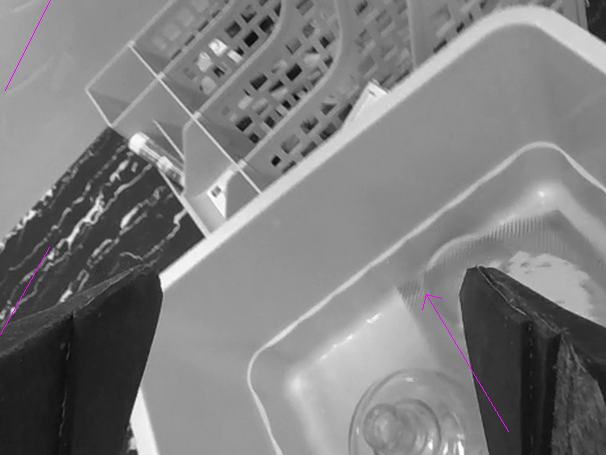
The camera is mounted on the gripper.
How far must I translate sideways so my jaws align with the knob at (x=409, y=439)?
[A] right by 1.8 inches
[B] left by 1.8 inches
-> A
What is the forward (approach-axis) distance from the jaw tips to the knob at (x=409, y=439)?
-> 0.4 inches
